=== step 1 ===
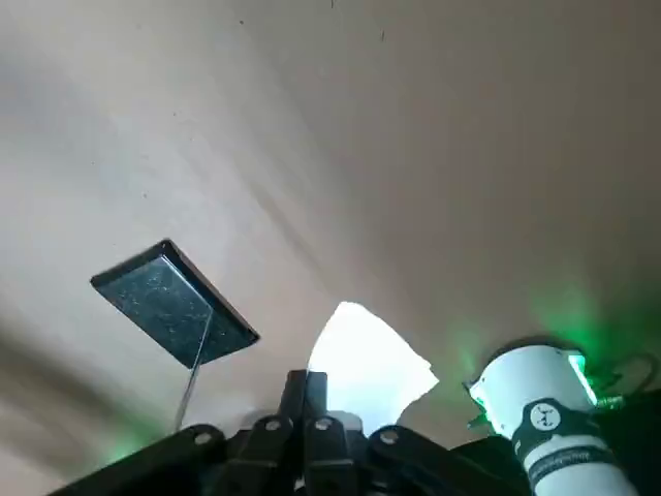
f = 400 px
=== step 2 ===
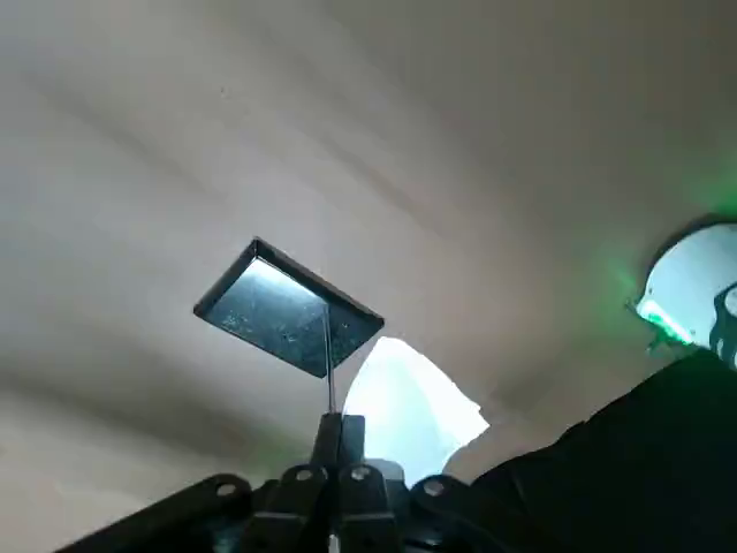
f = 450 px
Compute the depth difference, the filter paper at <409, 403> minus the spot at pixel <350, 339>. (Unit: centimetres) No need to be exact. -42 centimeters
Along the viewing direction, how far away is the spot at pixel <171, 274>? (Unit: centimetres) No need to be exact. 52 centimeters
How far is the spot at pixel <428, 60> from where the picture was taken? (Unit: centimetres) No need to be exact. 42 centimeters
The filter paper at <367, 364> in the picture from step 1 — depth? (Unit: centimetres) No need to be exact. 17 centimeters
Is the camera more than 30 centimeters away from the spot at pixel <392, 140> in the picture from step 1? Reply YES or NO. YES
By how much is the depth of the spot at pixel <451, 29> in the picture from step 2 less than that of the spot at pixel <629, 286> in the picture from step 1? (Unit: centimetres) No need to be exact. 17 centimeters
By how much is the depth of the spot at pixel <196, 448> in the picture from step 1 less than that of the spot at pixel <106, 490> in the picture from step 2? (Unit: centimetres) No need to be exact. 66 centimeters
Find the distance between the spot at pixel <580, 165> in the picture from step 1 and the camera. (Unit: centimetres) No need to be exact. 46 centimeters
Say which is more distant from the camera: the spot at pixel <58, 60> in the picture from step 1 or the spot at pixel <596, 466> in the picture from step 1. the spot at pixel <596, 466> in the picture from step 1
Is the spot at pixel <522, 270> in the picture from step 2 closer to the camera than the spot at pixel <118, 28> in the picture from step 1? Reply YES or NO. NO
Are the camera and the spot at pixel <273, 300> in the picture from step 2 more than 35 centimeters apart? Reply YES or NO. YES
